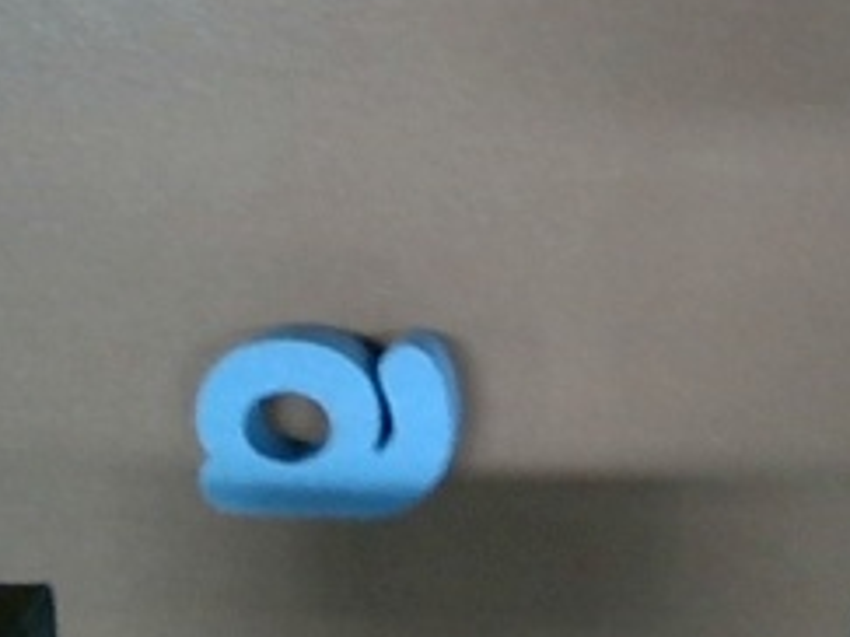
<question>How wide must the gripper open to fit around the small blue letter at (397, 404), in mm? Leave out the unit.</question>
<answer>35</answer>
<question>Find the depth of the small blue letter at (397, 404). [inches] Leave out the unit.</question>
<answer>7.0</answer>
